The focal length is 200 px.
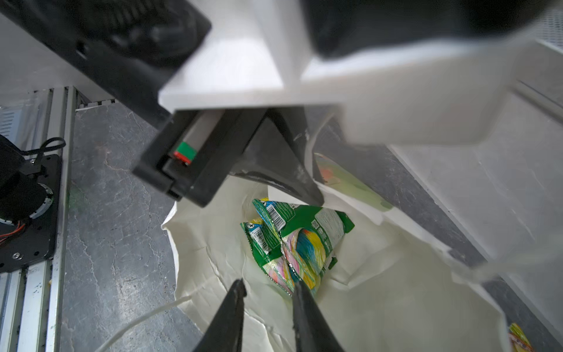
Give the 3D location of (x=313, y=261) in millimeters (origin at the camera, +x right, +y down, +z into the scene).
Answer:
(57, 109, 269)

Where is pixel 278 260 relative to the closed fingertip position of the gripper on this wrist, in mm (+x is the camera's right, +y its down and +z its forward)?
(9, 53, 166)

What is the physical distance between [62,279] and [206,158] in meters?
0.389

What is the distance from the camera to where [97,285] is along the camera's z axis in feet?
0.969

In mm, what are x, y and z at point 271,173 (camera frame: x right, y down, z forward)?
(0, -1, 103)

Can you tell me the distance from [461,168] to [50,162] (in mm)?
822

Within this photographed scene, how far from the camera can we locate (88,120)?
453 millimetres

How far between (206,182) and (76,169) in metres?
0.472

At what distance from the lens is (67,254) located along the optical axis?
0.311 m

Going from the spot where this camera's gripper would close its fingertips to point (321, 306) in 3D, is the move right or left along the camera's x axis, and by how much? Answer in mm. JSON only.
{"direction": "right", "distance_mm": 69}

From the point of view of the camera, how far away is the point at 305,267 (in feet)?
0.858

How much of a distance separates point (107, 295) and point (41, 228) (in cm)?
15.7

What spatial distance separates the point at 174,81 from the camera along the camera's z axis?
6.9 centimetres

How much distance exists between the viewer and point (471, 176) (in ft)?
1.295

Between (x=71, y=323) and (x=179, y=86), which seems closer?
(x=179, y=86)

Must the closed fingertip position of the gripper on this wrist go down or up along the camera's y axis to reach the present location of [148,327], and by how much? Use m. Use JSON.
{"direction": "down", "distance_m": 0.148}

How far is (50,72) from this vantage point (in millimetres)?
457

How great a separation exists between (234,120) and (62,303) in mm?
393

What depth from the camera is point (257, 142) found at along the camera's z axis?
0.299 feet

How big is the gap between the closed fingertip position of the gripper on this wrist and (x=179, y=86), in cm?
9.0

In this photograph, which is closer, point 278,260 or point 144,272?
point 278,260

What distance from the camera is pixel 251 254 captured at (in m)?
0.277

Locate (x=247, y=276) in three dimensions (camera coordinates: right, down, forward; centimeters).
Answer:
(-2.9, 11.4, 24.0)

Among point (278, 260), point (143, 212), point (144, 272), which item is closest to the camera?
point (278, 260)

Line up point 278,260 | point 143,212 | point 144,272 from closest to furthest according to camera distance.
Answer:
point 278,260, point 144,272, point 143,212

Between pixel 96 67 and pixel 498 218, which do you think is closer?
pixel 96 67

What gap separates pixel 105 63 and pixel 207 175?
54mm
